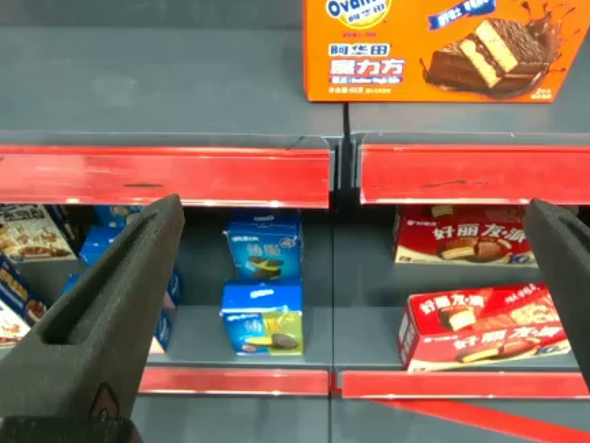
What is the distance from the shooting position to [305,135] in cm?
32.0

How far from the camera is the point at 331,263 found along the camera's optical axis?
716 millimetres

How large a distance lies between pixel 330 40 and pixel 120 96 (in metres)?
0.165

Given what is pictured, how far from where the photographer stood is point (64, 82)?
1.162 feet

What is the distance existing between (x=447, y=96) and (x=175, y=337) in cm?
50.9

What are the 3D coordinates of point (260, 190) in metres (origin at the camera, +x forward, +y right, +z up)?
(0.324, -0.024, 0.023)

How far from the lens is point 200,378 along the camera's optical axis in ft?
2.053

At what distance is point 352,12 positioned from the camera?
27.5 cm

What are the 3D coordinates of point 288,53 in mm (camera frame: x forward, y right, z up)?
(379, -6, 143)

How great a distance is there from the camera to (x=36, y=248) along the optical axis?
70.0cm

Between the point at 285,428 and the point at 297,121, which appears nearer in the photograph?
the point at 297,121

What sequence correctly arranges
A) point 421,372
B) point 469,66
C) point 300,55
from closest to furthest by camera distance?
point 469,66
point 300,55
point 421,372

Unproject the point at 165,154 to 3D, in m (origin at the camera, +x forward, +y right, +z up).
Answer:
(0.313, -0.089, 0.046)

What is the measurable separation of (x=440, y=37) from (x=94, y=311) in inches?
10.60

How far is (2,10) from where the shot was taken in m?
0.424

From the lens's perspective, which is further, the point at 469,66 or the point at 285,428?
the point at 285,428

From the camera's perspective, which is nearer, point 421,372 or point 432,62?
point 432,62

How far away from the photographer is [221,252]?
29.05 inches

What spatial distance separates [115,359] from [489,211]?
0.613 metres

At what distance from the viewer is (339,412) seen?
2.985 feet

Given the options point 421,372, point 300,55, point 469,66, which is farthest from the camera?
point 421,372

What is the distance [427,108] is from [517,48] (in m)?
0.068
